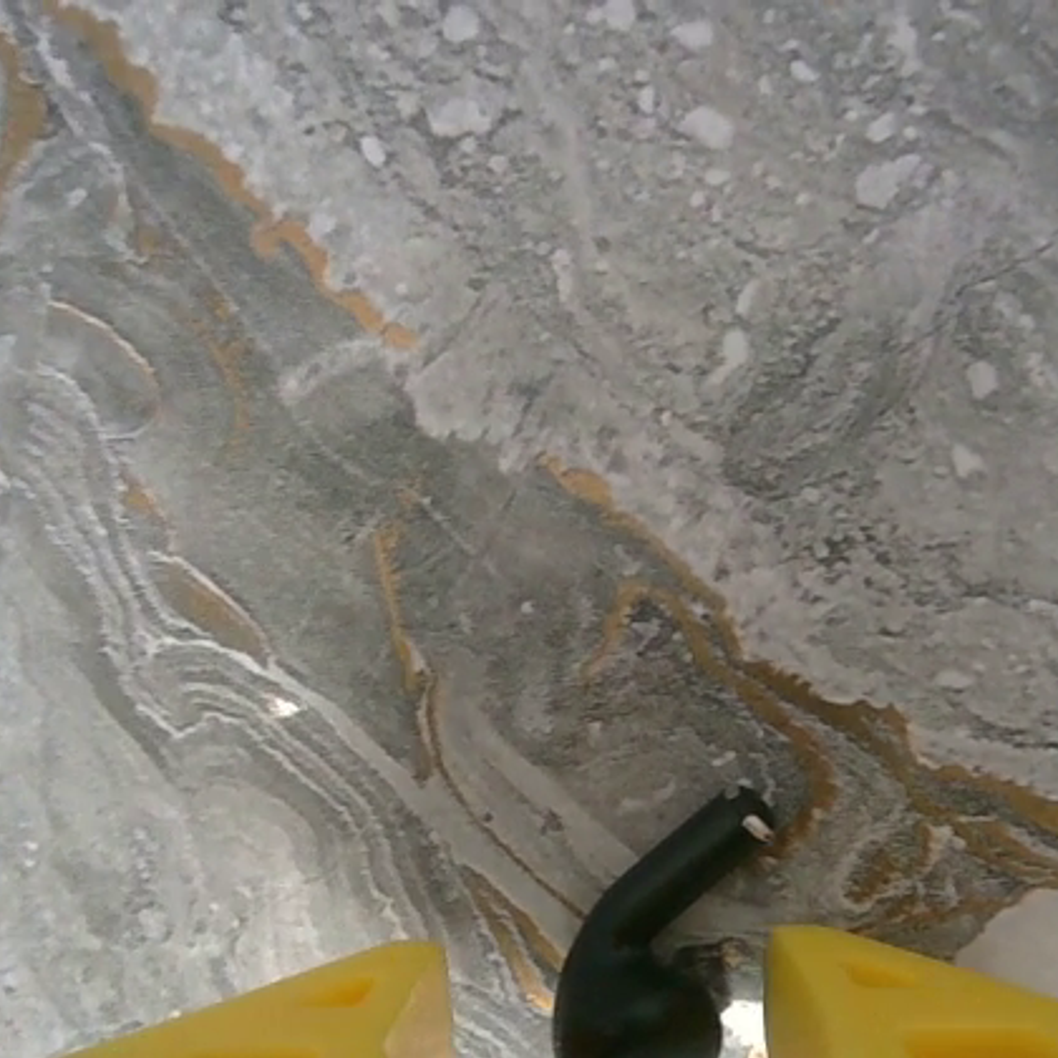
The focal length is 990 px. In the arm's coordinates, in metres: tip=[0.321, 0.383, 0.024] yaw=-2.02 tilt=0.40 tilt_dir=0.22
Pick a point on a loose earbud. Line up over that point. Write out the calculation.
Loose earbud: pixel (631, 1008)
Where the gripper would land: (606, 978)
Error right in the image ≈ 0.002 m
Error up in the image ≈ -0.002 m
Image right, in the arm's axes = (cos(yaw), sin(yaw)) = (cos(-2.02), sin(-2.02)) = (-0.434, -0.901)
Image up, in the arm's axes = (-sin(yaw), cos(yaw)) = (0.901, -0.434)
Move = error right × image right + error up × image up = 0.002 × (-0.434, -0.901) + (-0.002) × (0.901, -0.434) = (-0.003, -0.001) m
Goal = tip + move = (0.321, 0.383) + (-0.003, -0.001) = (0.318, 0.382) m
Distance to move = √((-0.003)² + (-0.001)²) = 0.003 m
Lined up already (within 0.02 m)? 0.003 < 0.02, so yes
